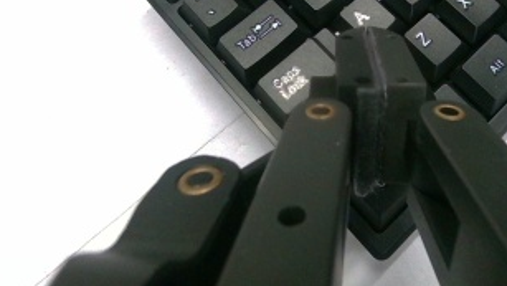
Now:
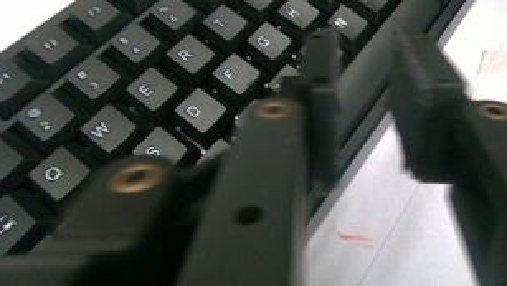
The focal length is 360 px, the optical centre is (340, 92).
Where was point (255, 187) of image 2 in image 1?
on the gripper
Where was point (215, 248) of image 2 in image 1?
on the gripper
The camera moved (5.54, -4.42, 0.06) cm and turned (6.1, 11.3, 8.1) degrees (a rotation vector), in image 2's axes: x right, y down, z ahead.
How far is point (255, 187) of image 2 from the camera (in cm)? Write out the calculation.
Same point in image 1: it moves with the camera, so can't triangulate
Depth: about 6.1 cm
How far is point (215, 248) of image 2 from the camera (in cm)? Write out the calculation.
Same point in image 1: it moves with the camera, so can't triangulate
Depth: about 5.0 cm
